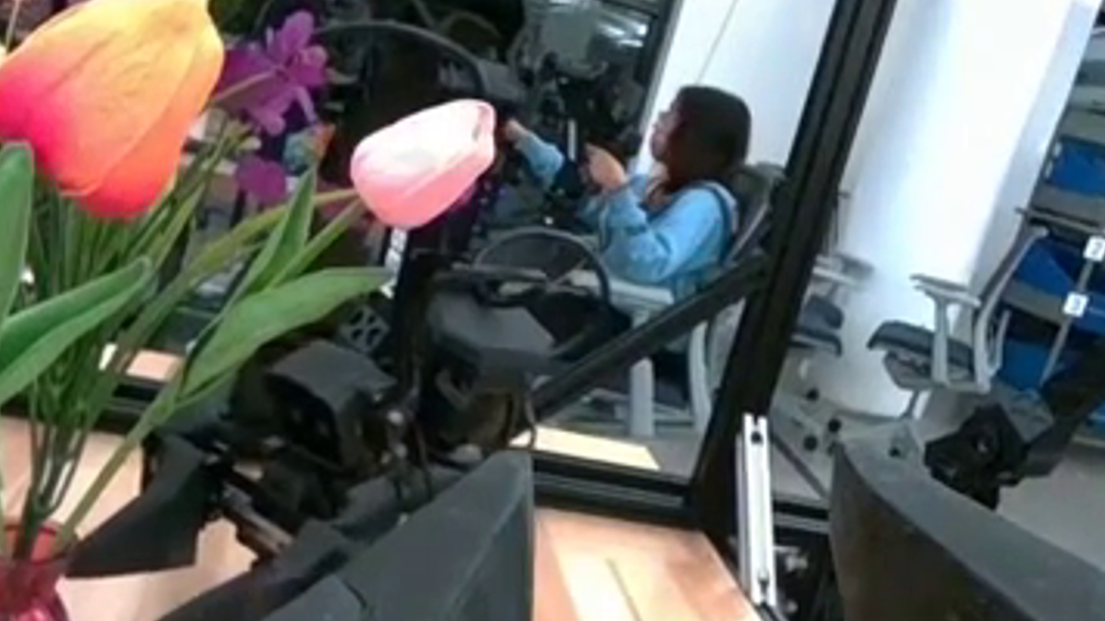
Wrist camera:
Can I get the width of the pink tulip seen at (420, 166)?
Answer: 3.1 cm
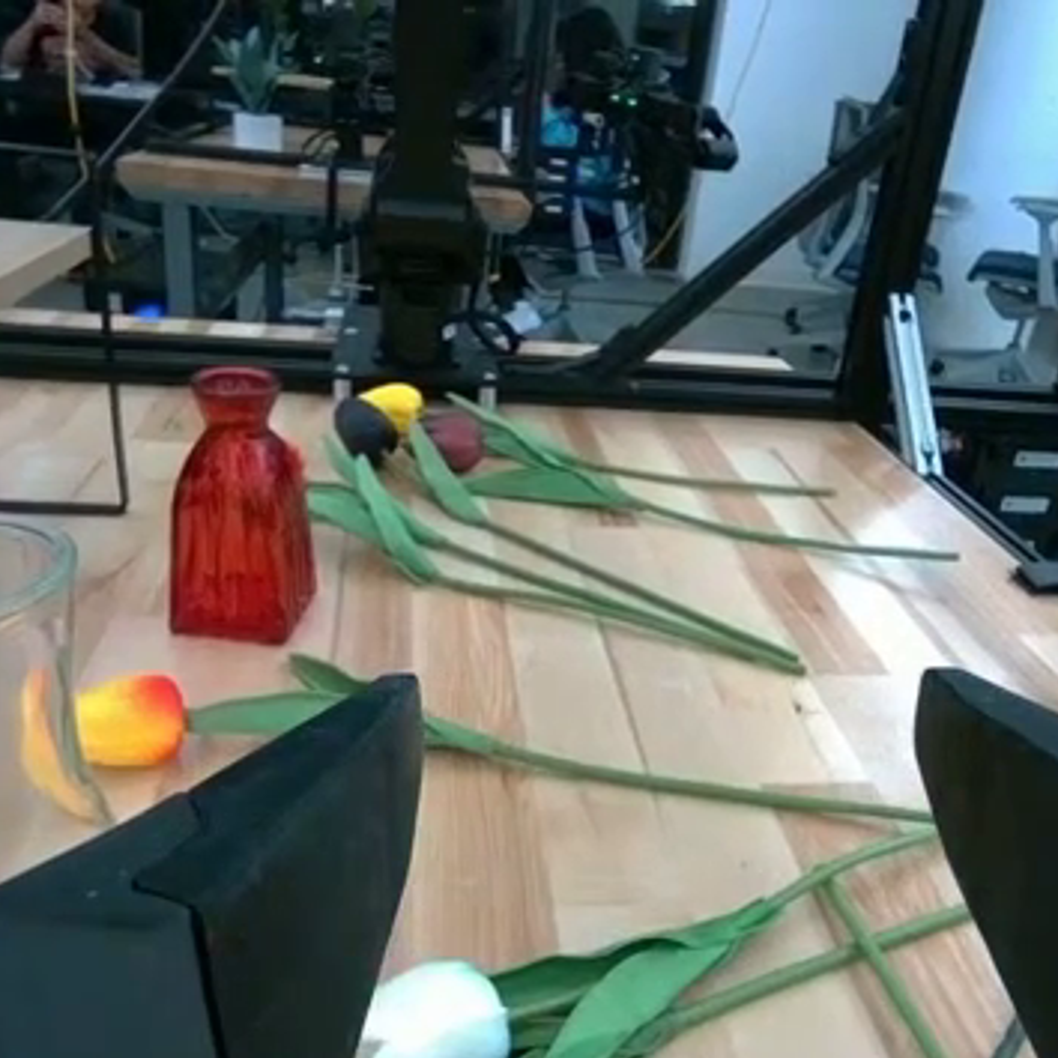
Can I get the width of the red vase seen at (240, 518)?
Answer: 5.4 cm
